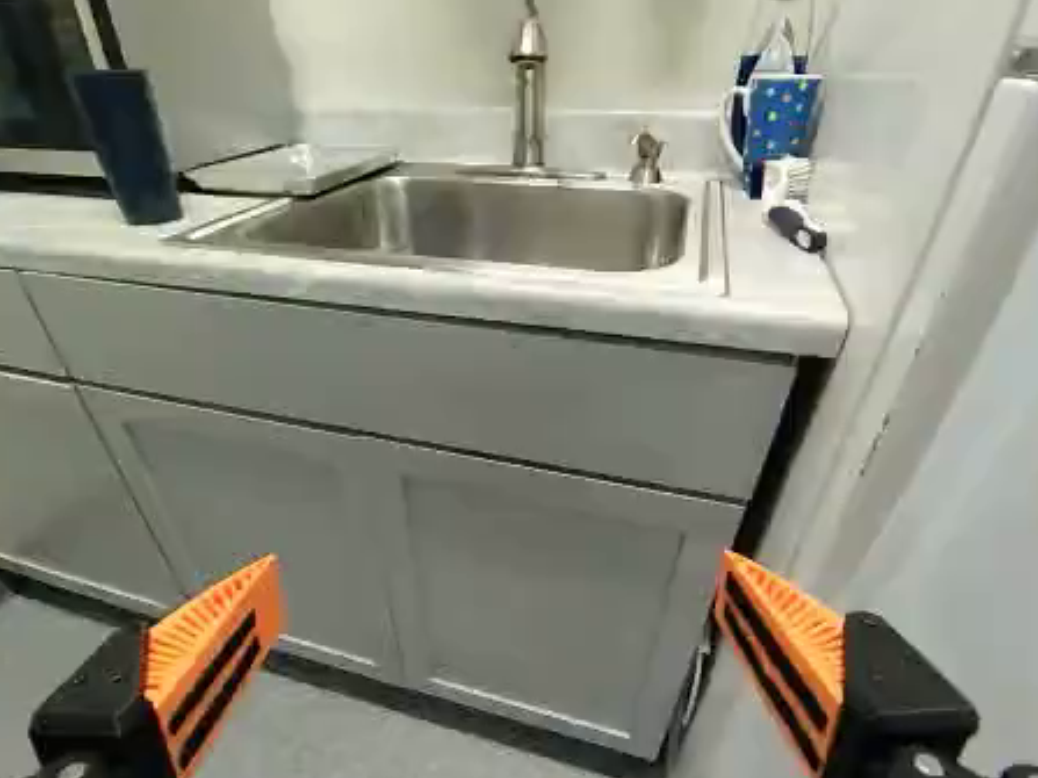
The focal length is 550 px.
Input: How far does the dotted blue mug lie from the point of view of this shot (centimeters)? Reply in plain English.
Output: 74.4 centimetres from the camera.
Input: How far does the boxy microwave lie from the point of view of this shot (centimeters)? Reply in plain English.
Output: 79.9 centimetres from the camera.
Input: How far does the dark blue tumbler lie from the point of view of this shot (centimeters)? Reply in plain English.
Output: 64.8 centimetres from the camera.
Input: How far does the pale countertop lie from the point of view of this shot (centimeters)? Reply in plain English.
Output: 71.5 centimetres from the camera.
Input: How far does the slim metal faucet lie from the point of view of this shot (centimeters)? Reply in plain English.
Output: 88.2 centimetres from the camera.
Input: How far does the sink lie from the point of view of this shot (centimeters)? Reply in plain English.
Output: 94.7 centimetres from the camera.
Input: Measured side to side, is the dark blue tumbler larger than 5.8 centimetres? Write 1 for yes and 0 for no.
Output: 1
